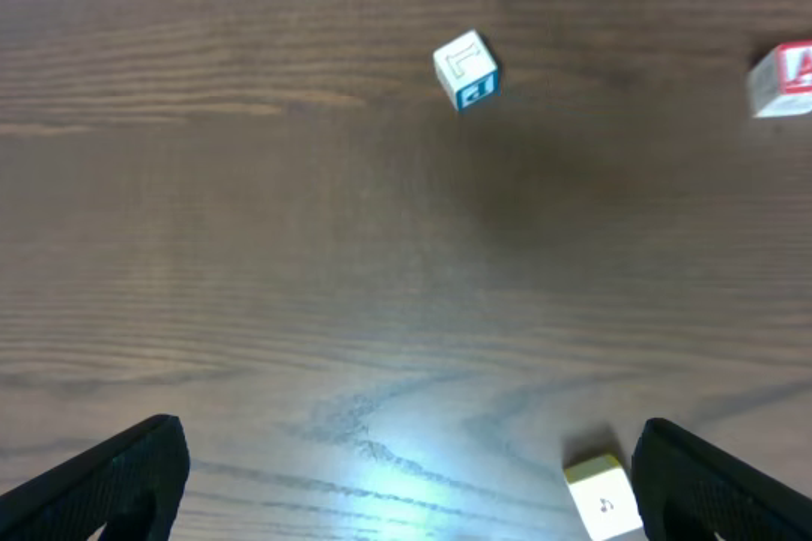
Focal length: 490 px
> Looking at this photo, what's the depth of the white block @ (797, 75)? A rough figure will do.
10 inches
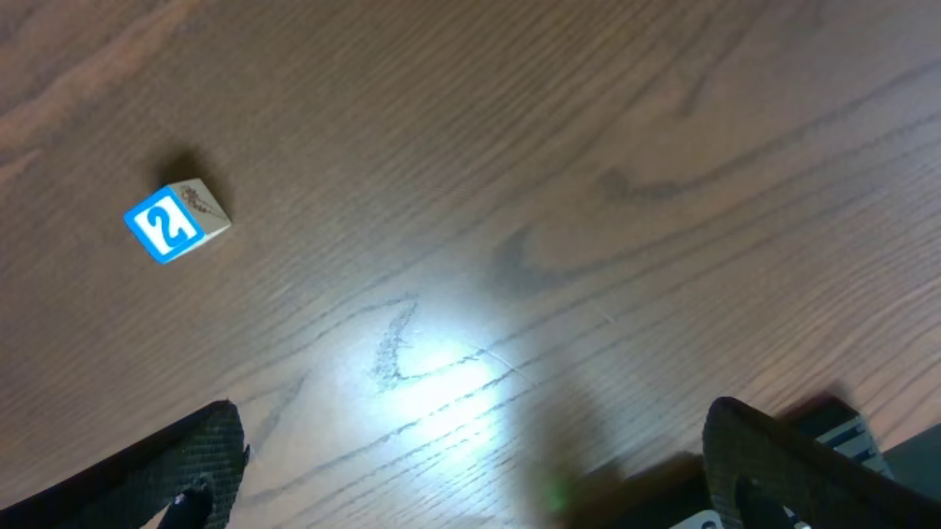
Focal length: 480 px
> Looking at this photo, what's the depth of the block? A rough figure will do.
9 inches
